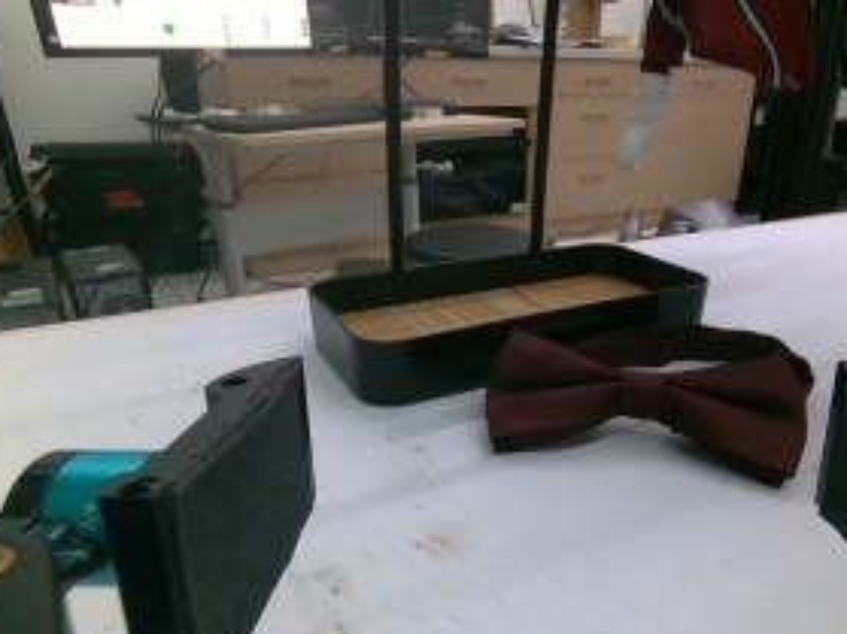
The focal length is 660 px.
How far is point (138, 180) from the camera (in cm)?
242.1
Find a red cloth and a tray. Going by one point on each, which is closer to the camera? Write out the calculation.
Red cloth: at (560, 389), depth: about 25.7 cm
Tray: at (377, 310), depth: about 36.5 cm
Compare the depths: 25.7 < 36.5
Closer to the camera: red cloth
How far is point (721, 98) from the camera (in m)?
3.25
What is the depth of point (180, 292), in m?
2.42
